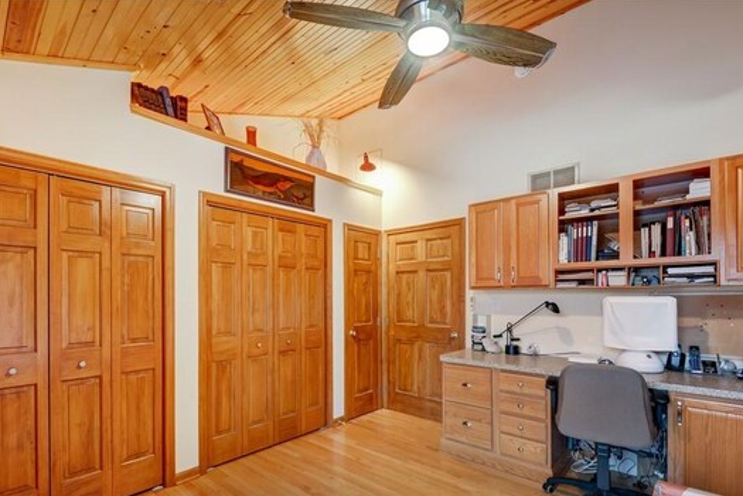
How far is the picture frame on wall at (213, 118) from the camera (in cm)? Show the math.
Opposite edges: (201, 104), (224, 135)
True size ≈ 32.4 cm
Size in the image = √((224 − 201)² + (135 − 104)²) = 39 px
Focal length ≈ 380 px
Distance = focal length × true size / size in the image = 380 × 32.4 / 39 = 315.7 cm
